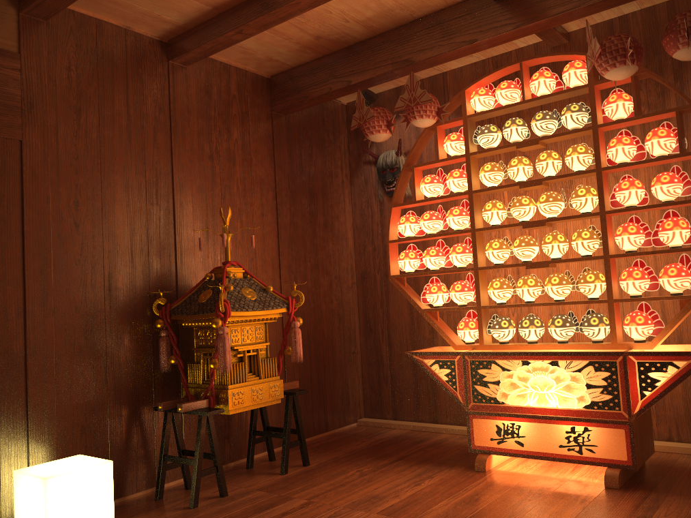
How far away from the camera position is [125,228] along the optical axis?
130 inches

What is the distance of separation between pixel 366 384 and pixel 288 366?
0.83 m

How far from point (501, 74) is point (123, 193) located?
2.19 meters

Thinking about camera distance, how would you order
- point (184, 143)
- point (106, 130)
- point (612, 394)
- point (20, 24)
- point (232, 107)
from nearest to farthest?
1. point (612, 394)
2. point (20, 24)
3. point (106, 130)
4. point (184, 143)
5. point (232, 107)

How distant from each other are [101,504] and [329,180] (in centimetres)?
274

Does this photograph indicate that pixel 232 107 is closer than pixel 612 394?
No

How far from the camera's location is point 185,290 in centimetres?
355

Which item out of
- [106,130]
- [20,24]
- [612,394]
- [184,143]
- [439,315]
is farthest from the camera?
[439,315]

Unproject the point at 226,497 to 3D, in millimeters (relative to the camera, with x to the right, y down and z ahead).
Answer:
(-595, 1193, 3067)

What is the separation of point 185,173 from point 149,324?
906 mm

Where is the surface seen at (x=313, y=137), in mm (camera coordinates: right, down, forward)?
(-237, -909, 4529)

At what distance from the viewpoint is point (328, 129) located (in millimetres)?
4670

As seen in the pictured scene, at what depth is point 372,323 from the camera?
465cm

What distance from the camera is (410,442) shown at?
3.92 meters

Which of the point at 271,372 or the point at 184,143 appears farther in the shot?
the point at 184,143

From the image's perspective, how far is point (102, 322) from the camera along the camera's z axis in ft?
10.4

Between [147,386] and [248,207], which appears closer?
[147,386]

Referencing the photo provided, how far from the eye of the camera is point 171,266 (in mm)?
3505

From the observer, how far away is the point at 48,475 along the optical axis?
2510mm

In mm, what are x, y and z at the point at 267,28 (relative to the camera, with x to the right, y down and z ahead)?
(-414, -1224, 3231)

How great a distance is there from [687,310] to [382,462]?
183 cm

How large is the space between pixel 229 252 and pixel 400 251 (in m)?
1.51

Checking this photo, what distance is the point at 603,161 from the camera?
2.98 m
